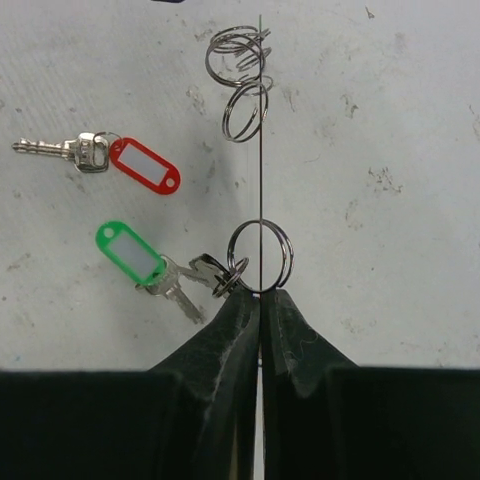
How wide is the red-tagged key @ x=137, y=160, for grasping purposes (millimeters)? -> About 21 millimeters.
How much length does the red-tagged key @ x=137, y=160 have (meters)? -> About 0.049 meters.
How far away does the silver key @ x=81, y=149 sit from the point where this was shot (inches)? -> About 10.4 inches.
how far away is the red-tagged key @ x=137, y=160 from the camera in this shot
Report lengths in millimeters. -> About 281 millimeters.
